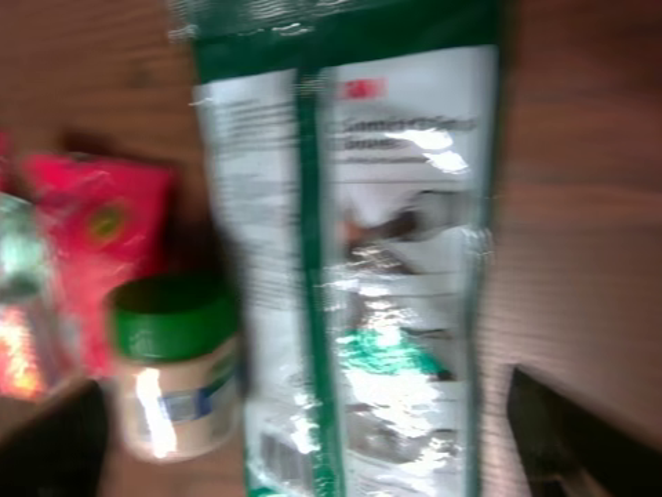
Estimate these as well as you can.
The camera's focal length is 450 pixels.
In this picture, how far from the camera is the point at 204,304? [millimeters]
214

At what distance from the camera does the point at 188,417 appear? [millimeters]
217

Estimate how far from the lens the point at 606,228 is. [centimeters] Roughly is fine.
17

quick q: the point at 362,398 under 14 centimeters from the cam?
no

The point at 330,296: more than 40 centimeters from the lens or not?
no

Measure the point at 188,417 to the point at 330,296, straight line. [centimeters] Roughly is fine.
9

